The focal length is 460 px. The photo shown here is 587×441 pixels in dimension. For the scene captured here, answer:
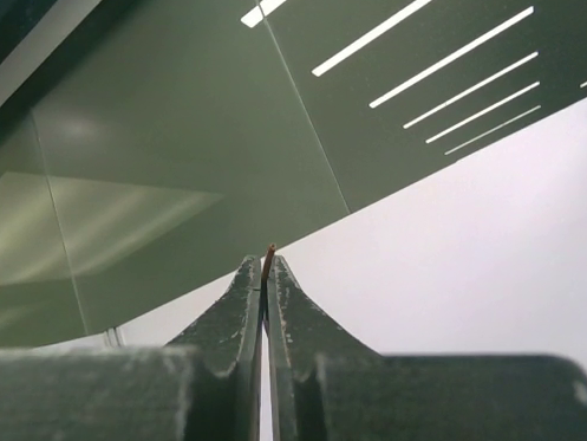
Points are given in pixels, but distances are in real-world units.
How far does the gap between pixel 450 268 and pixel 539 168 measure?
0.211m

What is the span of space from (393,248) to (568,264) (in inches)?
10.58

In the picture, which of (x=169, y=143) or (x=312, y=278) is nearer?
(x=312, y=278)

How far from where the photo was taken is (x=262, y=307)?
0.105m

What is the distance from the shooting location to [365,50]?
0.983m

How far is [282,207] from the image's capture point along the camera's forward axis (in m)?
1.075

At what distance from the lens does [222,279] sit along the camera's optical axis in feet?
3.287

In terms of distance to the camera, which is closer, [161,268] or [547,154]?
[547,154]

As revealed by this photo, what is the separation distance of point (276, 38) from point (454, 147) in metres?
0.480

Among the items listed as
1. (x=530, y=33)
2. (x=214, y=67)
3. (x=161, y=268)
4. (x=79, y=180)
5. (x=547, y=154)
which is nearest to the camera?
(x=547, y=154)

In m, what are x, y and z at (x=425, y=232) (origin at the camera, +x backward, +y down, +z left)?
(-0.820, 0.020, -0.231)

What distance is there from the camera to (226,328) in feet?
0.289

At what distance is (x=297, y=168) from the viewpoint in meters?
1.056

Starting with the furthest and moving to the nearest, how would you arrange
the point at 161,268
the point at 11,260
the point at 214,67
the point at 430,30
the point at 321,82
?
the point at 11,260, the point at 161,268, the point at 214,67, the point at 321,82, the point at 430,30

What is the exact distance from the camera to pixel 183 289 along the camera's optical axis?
121.4 centimetres

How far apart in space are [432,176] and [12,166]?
142.4 centimetres

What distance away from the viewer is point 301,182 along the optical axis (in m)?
1.051

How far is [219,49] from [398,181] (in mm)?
563

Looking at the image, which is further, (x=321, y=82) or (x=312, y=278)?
(x=321, y=82)

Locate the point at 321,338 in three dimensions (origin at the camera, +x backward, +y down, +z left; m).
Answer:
(-0.083, 0.021, -0.005)

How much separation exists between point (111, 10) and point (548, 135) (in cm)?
119.9

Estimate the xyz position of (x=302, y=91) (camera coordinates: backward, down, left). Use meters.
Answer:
(-1.051, -0.295, -0.021)

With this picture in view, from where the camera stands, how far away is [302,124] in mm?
1044
